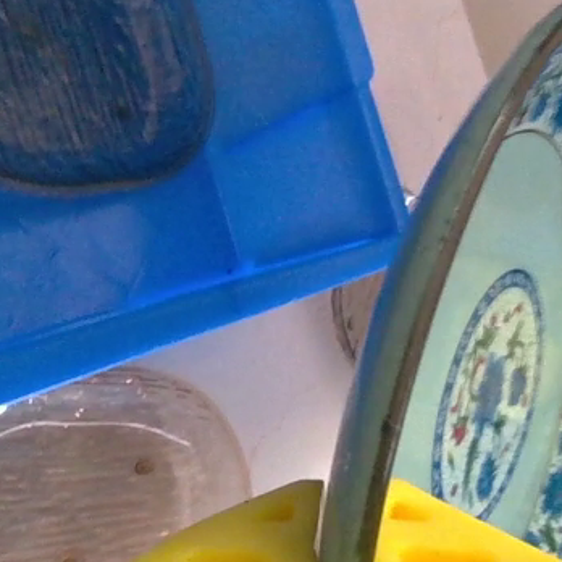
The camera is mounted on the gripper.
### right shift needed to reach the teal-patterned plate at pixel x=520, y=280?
Yep

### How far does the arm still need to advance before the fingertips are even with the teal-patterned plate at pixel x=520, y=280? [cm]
5.4 centimetres in the pointing direction.

